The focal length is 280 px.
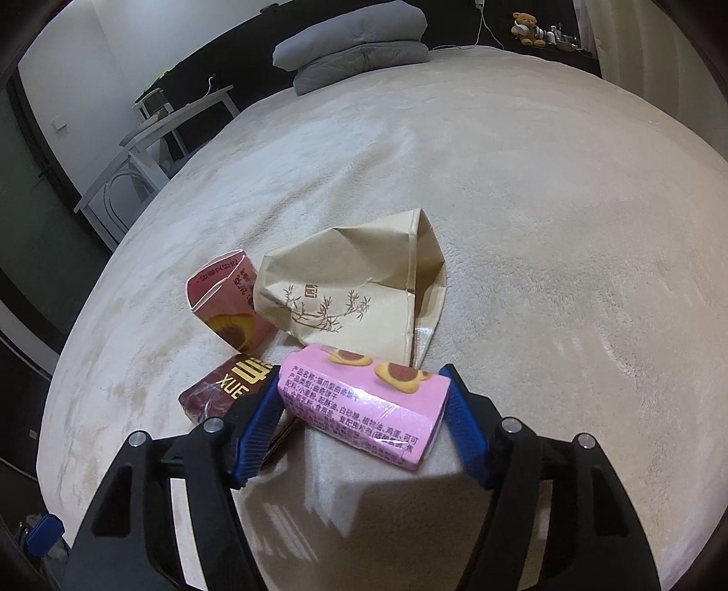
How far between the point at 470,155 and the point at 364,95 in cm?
44.4

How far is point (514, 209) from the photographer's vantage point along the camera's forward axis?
162 mm

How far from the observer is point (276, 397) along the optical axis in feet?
0.333

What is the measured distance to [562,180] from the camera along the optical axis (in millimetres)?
167

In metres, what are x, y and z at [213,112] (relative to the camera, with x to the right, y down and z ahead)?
(-0.921, -1.189, 1.277)

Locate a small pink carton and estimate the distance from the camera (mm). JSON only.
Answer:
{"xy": [227, 309], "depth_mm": 138}

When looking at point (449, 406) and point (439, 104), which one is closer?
point (449, 406)

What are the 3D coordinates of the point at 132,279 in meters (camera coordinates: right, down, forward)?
(-0.332, -0.032, 0.307)

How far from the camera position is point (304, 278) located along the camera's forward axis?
0.428 feet

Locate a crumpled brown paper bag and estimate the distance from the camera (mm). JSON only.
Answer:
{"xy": [346, 295], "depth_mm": 131}

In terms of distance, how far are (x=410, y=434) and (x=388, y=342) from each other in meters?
0.045

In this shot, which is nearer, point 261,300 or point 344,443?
point 344,443

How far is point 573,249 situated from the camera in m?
0.132

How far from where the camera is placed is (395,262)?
0.406 ft

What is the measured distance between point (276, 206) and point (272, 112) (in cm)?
86.9

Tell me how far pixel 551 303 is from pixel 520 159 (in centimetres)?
15.4

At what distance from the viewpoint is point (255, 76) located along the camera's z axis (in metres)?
1.169

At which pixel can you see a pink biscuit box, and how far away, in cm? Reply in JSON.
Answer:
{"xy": [364, 404], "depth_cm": 9.4}

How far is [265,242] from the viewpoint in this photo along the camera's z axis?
0.219 meters

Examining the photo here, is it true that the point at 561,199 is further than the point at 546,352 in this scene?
Yes

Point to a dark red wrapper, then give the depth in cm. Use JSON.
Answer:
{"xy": [223, 391], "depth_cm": 12.8}
